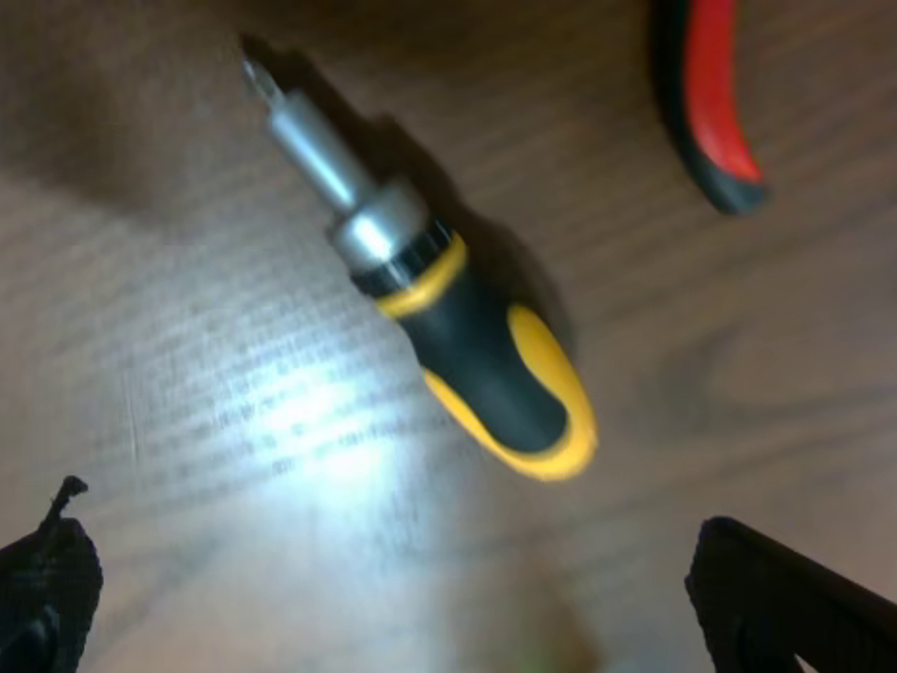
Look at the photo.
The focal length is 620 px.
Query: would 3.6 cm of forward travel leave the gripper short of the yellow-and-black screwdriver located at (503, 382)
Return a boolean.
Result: true
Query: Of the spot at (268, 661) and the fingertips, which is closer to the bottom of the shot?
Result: The spot at (268, 661) is closer to the bottom edge than the fingertips.
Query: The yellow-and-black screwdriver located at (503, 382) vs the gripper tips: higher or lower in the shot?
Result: In the shot, the yellow-and-black screwdriver located at (503, 382) appears higher than the gripper tips.
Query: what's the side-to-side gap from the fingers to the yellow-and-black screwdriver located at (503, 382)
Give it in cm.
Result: Roughly 2.5 cm to the right for the yellow-and-black screwdriver located at (503, 382).
